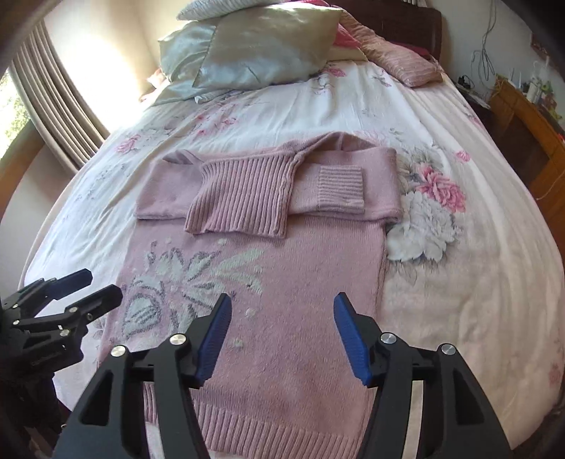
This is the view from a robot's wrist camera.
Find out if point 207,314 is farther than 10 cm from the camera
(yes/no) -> Yes.
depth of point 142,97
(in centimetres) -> I'd say 123.3 cm.
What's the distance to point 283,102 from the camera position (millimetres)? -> Depth: 494 mm.
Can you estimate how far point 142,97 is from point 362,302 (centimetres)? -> It comes to 205.9 cm.
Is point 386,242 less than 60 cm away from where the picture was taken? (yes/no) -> Yes.
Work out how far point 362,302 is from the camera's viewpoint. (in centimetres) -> It's about 25.1 cm away.
